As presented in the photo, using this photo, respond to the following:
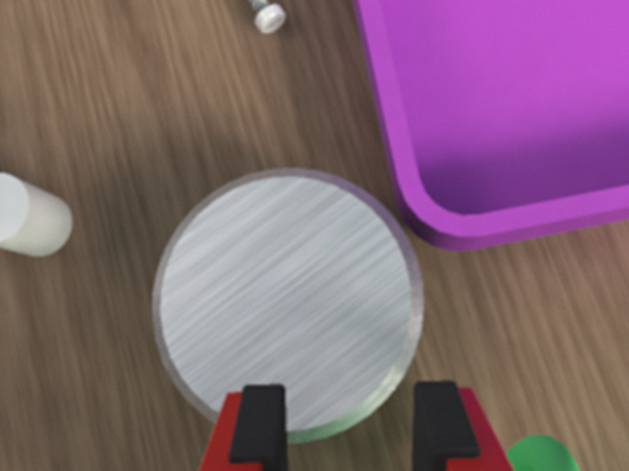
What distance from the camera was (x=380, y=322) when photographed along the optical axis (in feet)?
0.65

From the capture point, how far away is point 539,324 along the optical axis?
0.744ft

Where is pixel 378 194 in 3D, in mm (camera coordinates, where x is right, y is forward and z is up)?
(24, 240, 15)

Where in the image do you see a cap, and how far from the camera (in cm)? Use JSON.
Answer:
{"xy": [14, 215], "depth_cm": 22.0}

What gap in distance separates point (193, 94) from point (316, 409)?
0.13 meters

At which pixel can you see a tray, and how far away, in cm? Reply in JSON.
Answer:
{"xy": [567, 42], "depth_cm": 23.9}

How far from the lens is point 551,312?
0.745 feet

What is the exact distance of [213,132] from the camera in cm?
25.1

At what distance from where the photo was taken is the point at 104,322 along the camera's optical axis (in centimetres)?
24.3

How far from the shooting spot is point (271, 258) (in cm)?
20.5

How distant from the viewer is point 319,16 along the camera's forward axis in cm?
25.5

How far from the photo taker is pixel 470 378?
0.23 meters

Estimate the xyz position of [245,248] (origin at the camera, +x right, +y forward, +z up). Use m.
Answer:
(-0.021, 0.206, -0.004)

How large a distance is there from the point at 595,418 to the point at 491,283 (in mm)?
55

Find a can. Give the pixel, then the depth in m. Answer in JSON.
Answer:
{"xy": [290, 298], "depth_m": 0.202}
